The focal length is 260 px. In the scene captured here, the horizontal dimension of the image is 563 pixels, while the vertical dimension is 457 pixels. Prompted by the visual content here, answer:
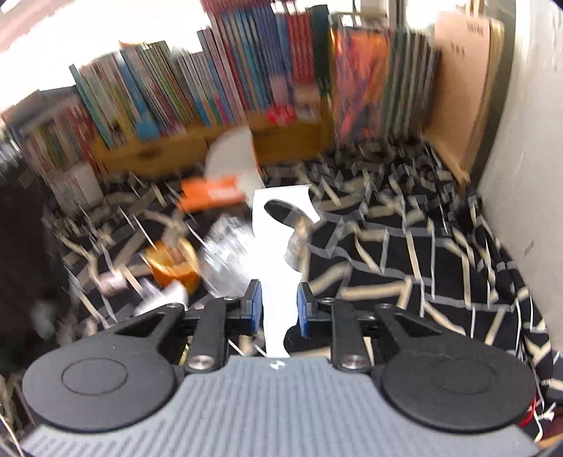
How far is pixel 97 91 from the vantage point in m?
0.412

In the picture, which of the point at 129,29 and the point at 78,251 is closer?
the point at 78,251

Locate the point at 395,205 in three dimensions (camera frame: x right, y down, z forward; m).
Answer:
(0.183, -0.033, 0.388)

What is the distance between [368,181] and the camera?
438 mm

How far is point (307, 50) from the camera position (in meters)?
0.415

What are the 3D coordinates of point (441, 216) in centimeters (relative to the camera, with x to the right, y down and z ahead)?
(25.7, -1.6, 36.2)

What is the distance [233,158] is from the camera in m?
0.458

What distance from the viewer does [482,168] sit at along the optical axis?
327mm

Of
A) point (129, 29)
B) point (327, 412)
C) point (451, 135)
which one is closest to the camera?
point (327, 412)

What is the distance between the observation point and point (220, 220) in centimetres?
41.3

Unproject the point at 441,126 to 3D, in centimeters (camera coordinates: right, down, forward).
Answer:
(30.4, -18.8, 39.9)

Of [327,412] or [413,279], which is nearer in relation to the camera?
[327,412]

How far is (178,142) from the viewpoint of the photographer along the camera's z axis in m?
0.477

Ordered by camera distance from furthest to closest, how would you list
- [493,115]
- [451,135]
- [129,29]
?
1. [129,29]
2. [451,135]
3. [493,115]

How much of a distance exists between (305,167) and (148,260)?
1.060 ft

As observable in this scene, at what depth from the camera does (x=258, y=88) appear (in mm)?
466

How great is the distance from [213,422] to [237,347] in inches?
9.67

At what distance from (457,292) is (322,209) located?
23.8 centimetres

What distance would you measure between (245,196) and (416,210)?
0.263 meters

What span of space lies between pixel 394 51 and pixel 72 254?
69.9 centimetres

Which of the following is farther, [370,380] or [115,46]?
[115,46]

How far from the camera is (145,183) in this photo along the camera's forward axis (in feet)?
1.644

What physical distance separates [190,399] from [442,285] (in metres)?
0.337
